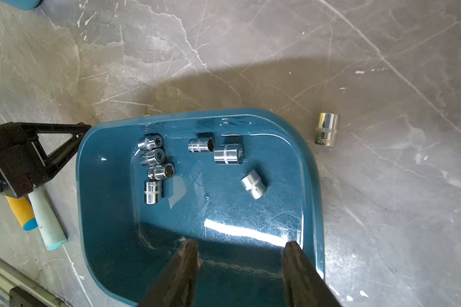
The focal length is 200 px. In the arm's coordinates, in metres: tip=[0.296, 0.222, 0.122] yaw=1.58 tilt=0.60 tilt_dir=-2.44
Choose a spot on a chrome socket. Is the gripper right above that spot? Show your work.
Chrome socket: pixel (228, 153)
Where the gripper would land: (281, 189)
Offset right in the picture ≈ -0.048 m
Offset up in the picture ≈ 0.032 m
Picture right, in the arm's axes = (cos(yaw), sin(yaw)) = (cos(1.58), sin(1.58)) = (-0.009, 1.000)
Picture up, in the arm's axes = (-sin(yaw), cos(yaw)) = (-1.000, -0.009)
Move = offset right × picture right + offset up × picture up = -0.048 × (-0.009, 1.000) + 0.032 × (-1.000, -0.009) = (-0.032, -0.048) m
New position = tip + move = (0.296, 0.222) + (-0.032, -0.048) = (0.264, 0.174) m
Length of the move = √((-0.032)² + (-0.048)²) = 0.058 m
Lined up (within 0.02 m)? 0.058 ≥ 0.02, so no
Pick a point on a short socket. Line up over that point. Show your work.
Short socket: pixel (160, 172)
Where the gripper would land: (281, 189)
Offset right in the picture ≈ -0.135 m
Offset up in the picture ≈ 0.008 m
Picture right, in the arm's axes = (cos(yaw), sin(yaw)) = (cos(1.58), sin(1.58)) = (-0.009, 1.000)
Picture up, in the arm's axes = (-sin(yaw), cos(yaw)) = (-1.000, -0.009)
Move = offset right × picture right + offset up × picture up = -0.135 × (-0.009, 1.000) + 0.008 × (-1.000, -0.009) = (-0.007, -0.135) m
New position = tip + move = (0.296, 0.222) + (-0.007, -0.135) = (0.289, 0.087) m
Length of the move = √((-0.007)² + (-0.135)²) = 0.135 m
Lined up already (within 0.02 m)? 0.135 ≥ 0.02, so no
